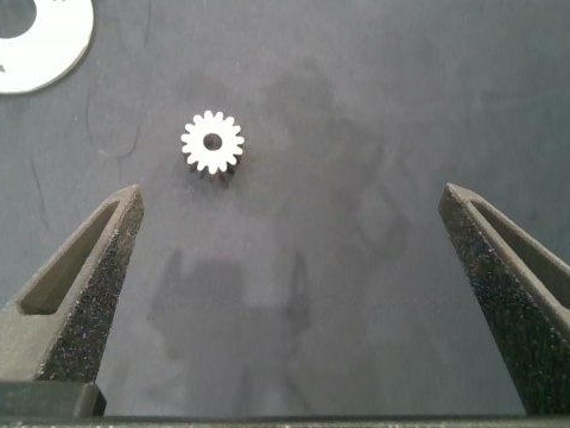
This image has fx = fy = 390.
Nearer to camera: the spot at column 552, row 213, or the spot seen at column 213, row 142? spot seen at column 213, row 142
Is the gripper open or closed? It is open.
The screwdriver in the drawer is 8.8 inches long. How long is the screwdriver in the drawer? 8.8 inches
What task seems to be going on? Picking up a small gear.
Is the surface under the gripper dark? Yes, the surface is dark grey.
